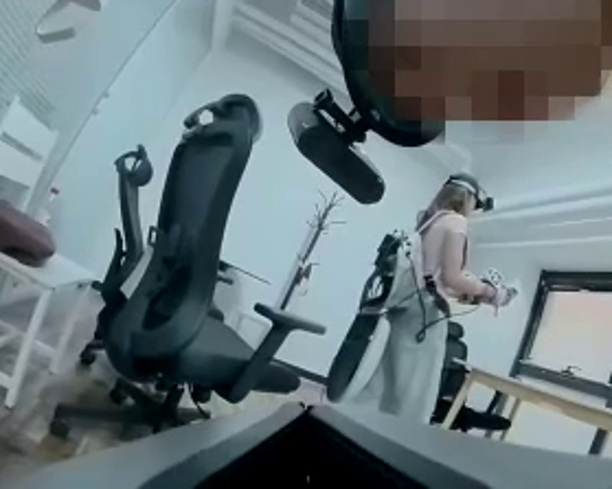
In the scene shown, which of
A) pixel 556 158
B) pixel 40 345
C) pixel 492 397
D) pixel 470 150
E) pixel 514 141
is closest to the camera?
pixel 40 345

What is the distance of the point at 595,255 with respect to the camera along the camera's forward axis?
1983 millimetres

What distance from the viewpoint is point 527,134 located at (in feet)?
10.30

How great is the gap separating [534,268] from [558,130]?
1494 millimetres

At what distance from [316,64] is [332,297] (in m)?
2.33

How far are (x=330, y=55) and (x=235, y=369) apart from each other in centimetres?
296.8

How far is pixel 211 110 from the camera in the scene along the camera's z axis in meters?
0.94

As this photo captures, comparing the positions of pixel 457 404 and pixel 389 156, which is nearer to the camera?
pixel 457 404

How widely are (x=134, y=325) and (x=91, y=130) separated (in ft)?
4.40

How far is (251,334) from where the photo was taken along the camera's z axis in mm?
2848

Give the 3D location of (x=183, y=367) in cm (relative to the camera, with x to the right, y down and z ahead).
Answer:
(-30.3, 30.4, 75.8)

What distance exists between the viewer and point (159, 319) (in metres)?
0.83

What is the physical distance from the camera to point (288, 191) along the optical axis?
3.14 m

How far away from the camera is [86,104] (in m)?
1.36

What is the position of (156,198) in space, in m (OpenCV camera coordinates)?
(-1.282, -0.393, 2.668)

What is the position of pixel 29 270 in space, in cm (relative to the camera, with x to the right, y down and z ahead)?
(-79.9, 8.0, 78.8)

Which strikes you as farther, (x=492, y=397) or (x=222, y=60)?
(x=222, y=60)

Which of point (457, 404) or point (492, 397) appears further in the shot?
point (492, 397)

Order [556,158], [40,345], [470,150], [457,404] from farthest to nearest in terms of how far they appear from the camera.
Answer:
[470,150] → [556,158] → [457,404] → [40,345]

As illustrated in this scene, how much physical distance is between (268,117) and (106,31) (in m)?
2.05

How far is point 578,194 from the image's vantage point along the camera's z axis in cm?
176.7

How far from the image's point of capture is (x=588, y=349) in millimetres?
1855

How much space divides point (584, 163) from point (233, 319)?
3307mm
